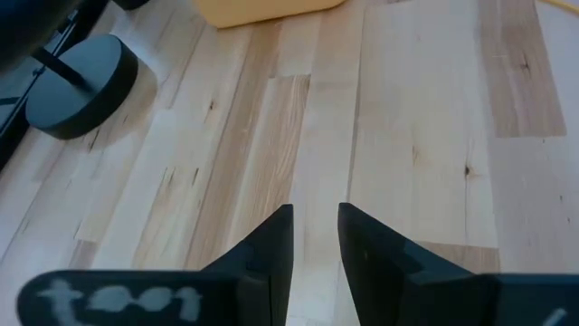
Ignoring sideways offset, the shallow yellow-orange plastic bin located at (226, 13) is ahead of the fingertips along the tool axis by 11 in.
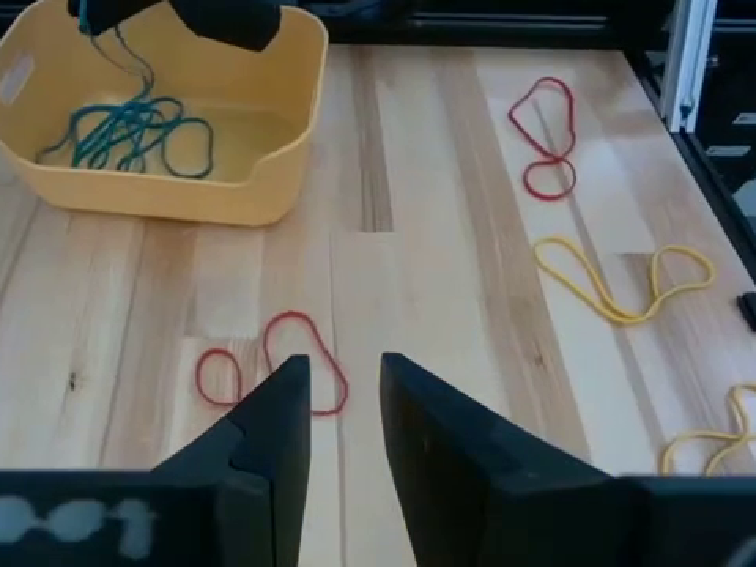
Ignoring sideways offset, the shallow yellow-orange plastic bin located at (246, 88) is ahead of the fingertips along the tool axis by 13 in.
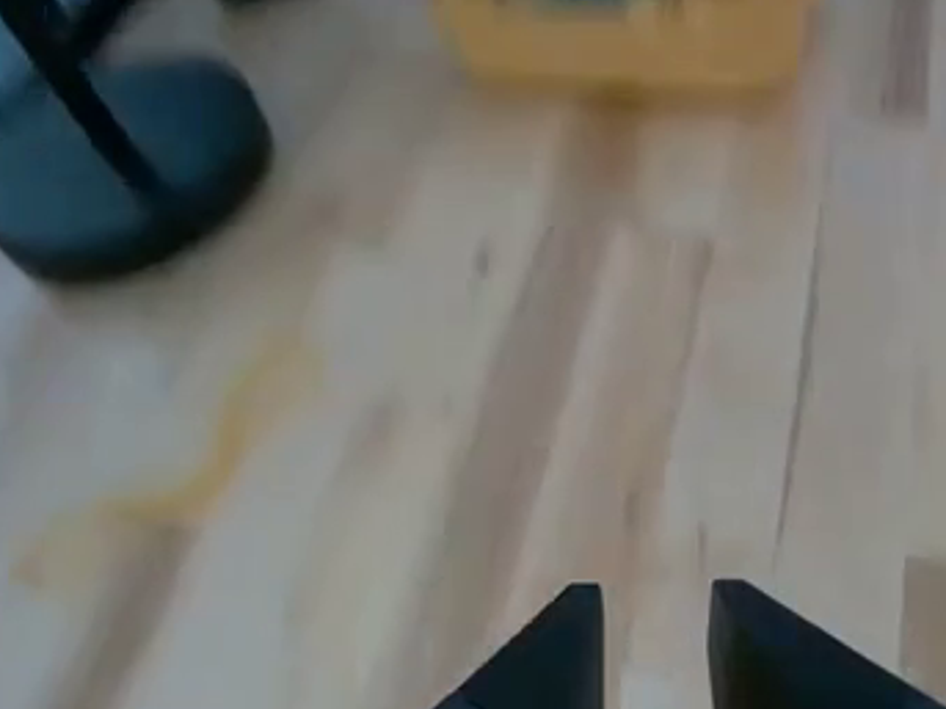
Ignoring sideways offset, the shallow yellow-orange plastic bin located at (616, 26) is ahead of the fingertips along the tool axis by 14 in.
